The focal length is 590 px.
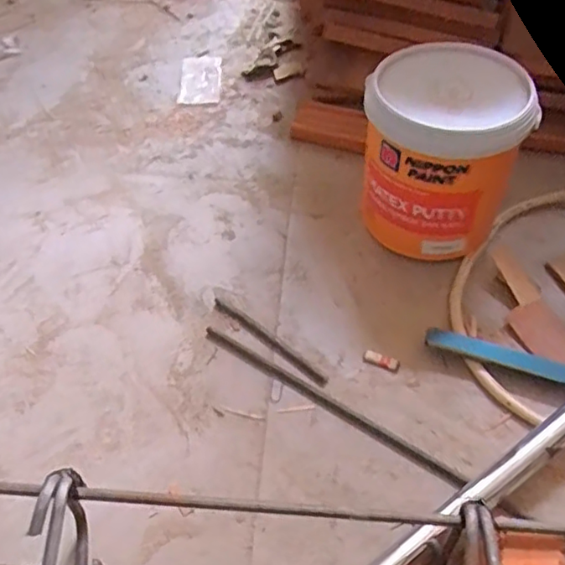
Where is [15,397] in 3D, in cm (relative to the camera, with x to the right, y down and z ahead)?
(-24.6, 10.6, 54.3)

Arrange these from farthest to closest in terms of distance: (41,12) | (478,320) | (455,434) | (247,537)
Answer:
(41,12) → (478,320) → (455,434) → (247,537)

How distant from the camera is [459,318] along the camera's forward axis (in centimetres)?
59.4

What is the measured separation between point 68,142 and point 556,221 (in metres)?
0.60

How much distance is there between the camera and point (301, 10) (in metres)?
0.89

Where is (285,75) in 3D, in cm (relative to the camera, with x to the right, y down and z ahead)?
(0.4, -29.0, 82.6)

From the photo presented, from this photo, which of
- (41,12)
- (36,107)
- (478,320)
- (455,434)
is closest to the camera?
(455,434)

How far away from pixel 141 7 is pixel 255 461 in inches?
28.53

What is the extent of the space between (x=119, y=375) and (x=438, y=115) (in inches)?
15.21

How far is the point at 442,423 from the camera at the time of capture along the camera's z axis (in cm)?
53.4

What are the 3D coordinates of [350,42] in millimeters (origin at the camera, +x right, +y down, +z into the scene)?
(89, -312, 767)

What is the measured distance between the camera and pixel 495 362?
0.56 meters

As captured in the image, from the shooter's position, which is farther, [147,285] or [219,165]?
[219,165]

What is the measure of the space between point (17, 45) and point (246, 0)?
35.1cm

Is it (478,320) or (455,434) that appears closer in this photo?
(455,434)

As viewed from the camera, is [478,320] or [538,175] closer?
[478,320]

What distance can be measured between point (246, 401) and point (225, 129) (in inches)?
15.20

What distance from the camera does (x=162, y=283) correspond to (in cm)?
62.9

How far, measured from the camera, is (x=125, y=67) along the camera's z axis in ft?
2.79

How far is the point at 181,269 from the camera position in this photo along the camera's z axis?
641 mm

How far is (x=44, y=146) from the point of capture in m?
0.74

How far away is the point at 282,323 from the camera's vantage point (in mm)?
594

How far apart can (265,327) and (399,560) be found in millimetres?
246
